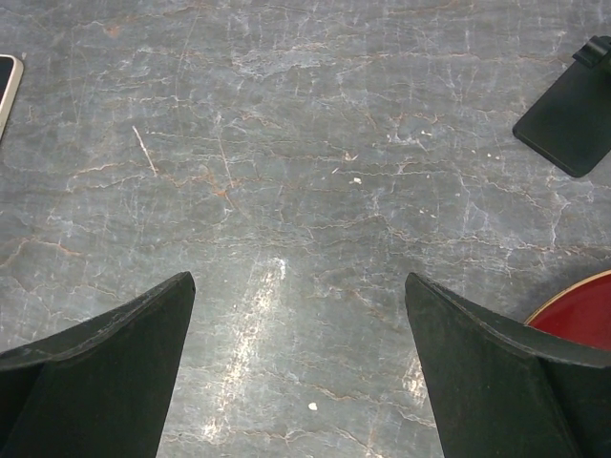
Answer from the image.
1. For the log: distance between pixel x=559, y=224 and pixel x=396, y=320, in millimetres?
Approximately 156mm
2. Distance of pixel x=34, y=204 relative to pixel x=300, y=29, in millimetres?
Approximately 353mm
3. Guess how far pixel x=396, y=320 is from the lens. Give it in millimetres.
Approximately 317mm
